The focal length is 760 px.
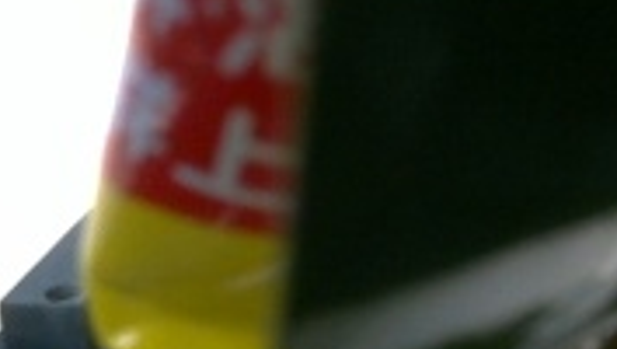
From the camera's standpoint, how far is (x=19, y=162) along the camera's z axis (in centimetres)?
24.6

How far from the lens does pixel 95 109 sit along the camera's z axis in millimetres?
270

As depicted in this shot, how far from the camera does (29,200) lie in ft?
0.753

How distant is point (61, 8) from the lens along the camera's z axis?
0.344 metres

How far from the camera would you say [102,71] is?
29.4cm

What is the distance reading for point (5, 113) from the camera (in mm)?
271

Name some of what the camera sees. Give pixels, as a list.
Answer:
- pouch (238, 82)
